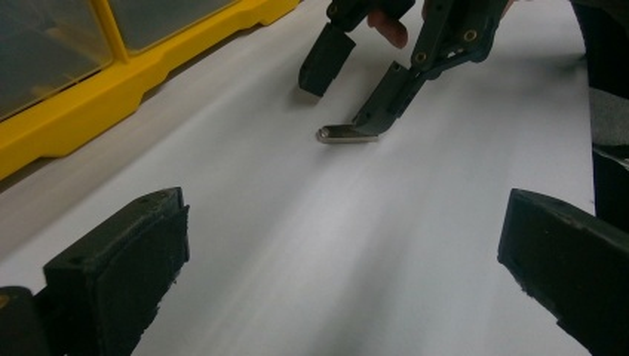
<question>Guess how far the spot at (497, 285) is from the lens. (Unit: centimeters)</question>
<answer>It's about 15.8 centimeters away.</answer>
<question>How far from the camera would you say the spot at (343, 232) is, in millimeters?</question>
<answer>The camera is 167 millimeters from the spot at (343, 232).</answer>
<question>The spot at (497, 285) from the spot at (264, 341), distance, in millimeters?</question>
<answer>Straight line: 115 millimeters.</answer>
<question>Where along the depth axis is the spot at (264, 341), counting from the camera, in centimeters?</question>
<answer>Estimated at 13.2 centimeters.</answer>
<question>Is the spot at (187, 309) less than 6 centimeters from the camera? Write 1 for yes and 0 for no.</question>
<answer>0</answer>
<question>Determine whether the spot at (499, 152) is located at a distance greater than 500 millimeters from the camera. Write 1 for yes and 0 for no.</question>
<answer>0</answer>
